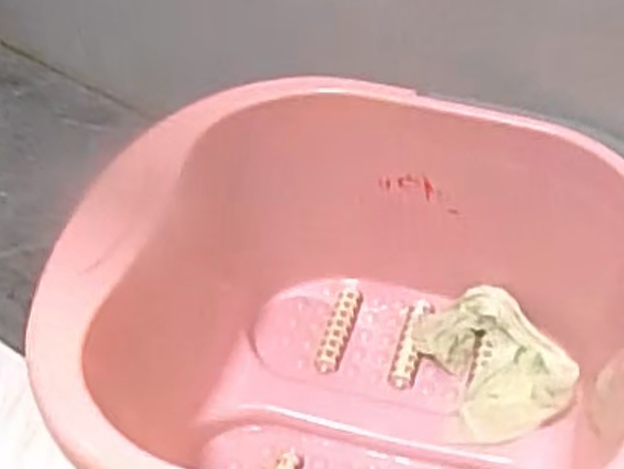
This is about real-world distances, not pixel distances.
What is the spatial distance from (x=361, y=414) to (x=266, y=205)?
0.189 meters

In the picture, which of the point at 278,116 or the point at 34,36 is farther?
the point at 34,36

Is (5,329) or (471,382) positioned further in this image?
(5,329)

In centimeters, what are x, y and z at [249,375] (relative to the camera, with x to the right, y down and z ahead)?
(-5.0, 11.5, 71.1)

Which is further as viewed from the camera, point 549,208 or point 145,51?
point 145,51

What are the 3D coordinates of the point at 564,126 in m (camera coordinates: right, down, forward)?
(0.172, -0.073, 0.587)

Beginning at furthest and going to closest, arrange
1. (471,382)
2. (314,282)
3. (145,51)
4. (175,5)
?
(145,51)
(175,5)
(314,282)
(471,382)

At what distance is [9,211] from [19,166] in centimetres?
6.5

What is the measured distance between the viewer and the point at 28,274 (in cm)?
86.0

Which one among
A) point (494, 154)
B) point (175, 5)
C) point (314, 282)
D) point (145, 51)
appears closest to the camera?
point (494, 154)

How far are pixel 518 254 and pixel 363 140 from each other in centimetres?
15.9

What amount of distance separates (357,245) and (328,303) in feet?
0.194

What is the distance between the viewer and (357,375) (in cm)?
71.7

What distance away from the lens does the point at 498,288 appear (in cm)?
70.5

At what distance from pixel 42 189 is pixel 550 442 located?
1.944 ft

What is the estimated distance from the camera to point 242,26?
1048mm

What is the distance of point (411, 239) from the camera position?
28.23 inches

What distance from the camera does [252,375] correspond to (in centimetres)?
71.1

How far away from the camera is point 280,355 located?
732 mm

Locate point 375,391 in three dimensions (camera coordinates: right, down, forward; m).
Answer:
(0.052, 0.127, 0.702)

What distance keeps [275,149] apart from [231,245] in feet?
0.398

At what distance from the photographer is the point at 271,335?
743mm

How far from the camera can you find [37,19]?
115.4cm
